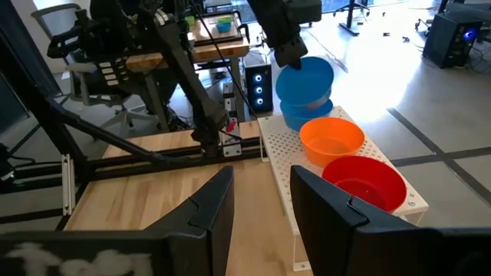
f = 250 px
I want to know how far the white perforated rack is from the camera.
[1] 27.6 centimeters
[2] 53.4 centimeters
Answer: 2
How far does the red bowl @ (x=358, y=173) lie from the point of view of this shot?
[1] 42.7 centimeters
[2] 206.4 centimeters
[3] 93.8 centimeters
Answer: 1
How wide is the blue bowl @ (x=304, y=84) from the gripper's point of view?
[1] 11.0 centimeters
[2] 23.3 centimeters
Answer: 1
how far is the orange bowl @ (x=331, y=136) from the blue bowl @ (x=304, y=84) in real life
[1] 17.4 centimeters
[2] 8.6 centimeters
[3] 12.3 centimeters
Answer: 3
